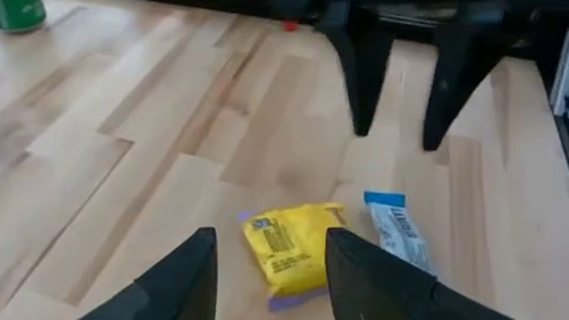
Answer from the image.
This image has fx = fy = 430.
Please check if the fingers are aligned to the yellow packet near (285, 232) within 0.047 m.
No
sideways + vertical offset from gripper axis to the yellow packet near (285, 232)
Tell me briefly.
Move 23 mm to the right and 80 mm down.
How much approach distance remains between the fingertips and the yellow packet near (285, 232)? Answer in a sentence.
The forward offset of the yellow packet near (285, 232) from the gripper's fingertips along the gripper's axis is 157 mm.
